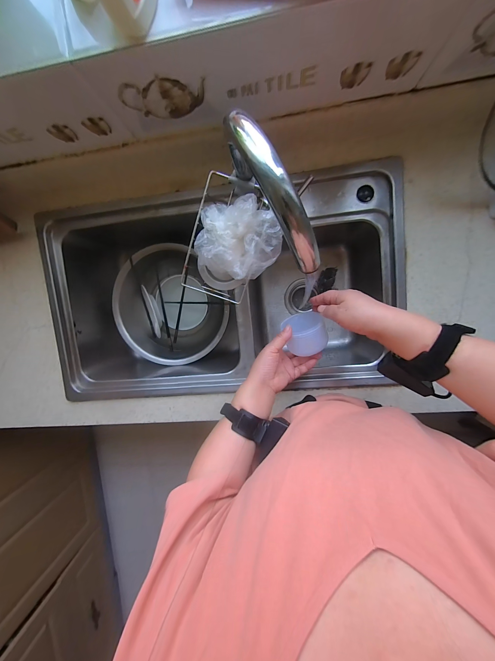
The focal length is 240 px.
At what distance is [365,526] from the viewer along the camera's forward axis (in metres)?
0.195

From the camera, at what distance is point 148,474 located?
1466 mm

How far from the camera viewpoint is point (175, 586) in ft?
0.681

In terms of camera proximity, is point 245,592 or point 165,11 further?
point 165,11

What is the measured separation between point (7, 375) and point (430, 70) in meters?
0.998

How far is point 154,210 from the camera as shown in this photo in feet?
1.691

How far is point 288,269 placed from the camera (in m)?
0.712

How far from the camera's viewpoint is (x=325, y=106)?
1.240 ft

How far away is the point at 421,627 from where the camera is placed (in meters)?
0.142

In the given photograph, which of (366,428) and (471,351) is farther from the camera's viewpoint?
(366,428)

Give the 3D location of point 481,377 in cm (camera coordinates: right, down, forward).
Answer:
(25.2, 5.1, 26.2)

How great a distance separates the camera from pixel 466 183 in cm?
44.3

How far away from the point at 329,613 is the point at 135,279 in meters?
0.699

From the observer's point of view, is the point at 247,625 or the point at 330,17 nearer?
the point at 247,625

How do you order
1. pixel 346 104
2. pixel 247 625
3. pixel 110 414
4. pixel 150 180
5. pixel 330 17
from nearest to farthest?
pixel 247 625
pixel 330 17
pixel 346 104
pixel 150 180
pixel 110 414

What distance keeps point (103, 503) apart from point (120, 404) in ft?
4.330

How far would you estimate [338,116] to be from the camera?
397 millimetres

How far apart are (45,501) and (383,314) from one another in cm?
157.7

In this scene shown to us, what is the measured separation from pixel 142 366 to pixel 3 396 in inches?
12.61

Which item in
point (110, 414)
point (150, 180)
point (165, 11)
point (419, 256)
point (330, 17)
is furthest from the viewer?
point (110, 414)

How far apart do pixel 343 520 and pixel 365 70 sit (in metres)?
0.532

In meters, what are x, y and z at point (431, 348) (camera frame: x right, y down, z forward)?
(0.215, 0.021, 0.283)

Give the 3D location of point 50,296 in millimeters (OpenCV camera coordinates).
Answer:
(-443, -77, 546)
